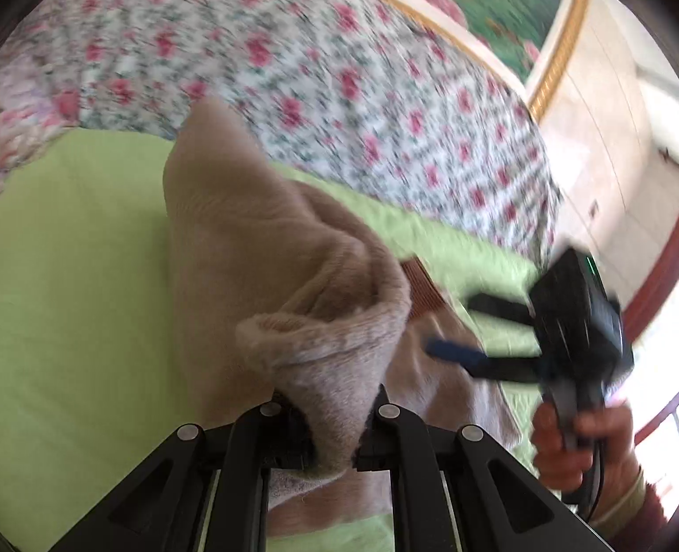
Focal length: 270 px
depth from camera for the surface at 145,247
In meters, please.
0.237 m
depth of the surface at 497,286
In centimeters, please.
57.0 cm
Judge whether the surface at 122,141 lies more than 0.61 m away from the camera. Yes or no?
no
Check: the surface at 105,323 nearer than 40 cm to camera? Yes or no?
yes
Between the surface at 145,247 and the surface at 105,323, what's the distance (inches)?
3.8 in
